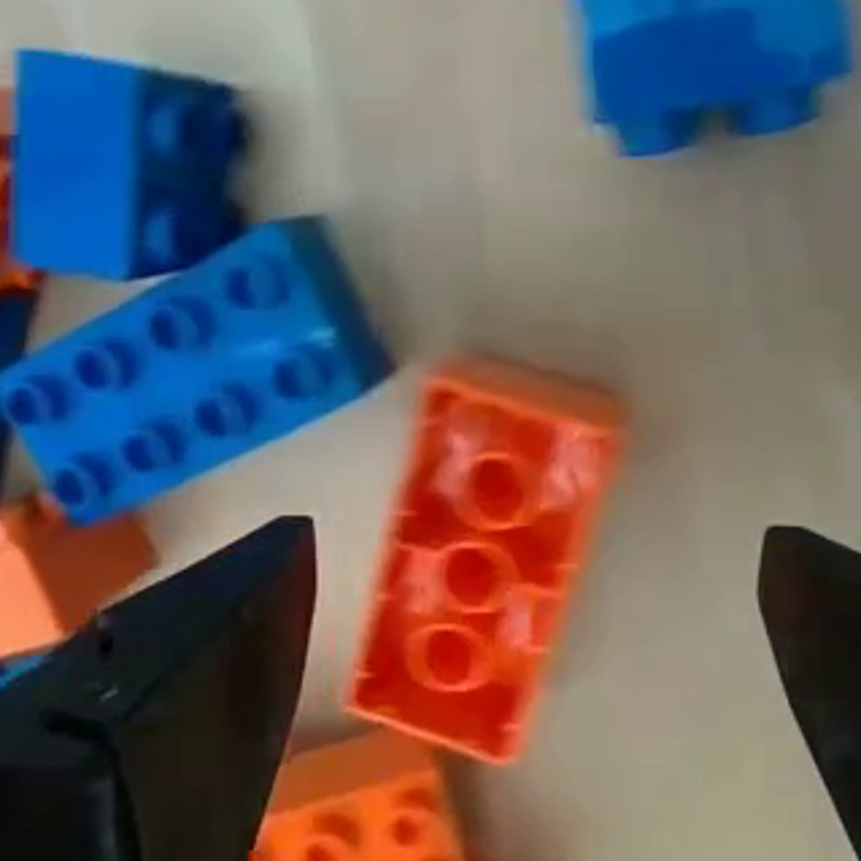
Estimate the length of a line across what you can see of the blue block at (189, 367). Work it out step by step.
True size ~ 3.1 cm
Opposite edges: (149, 292), (236, 454)
Size in the image = sqrt((236 - 149)**2 + (454 - 292)**2) = 184 px
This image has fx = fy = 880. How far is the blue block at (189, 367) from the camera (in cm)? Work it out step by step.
Depth = focal length * true size / size in the image = 880 * 3.1 / 184 = 14.8 cm
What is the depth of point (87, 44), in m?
0.156
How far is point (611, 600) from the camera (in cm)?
16.6
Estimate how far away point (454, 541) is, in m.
0.142
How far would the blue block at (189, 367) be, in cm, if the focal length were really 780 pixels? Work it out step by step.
Depth = focal length * true size / size in the image = 780 * 3.1 / 184 = 13.1 cm
